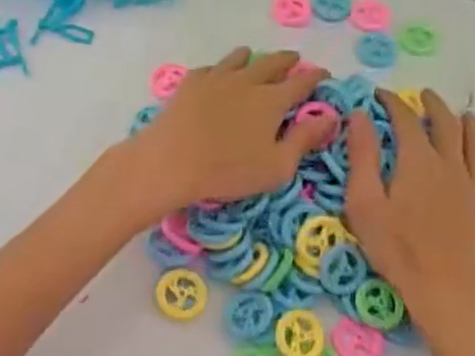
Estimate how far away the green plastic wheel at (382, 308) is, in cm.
39.7
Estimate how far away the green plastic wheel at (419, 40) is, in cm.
50.0
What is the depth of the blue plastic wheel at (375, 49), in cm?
49.8
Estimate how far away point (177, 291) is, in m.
0.397
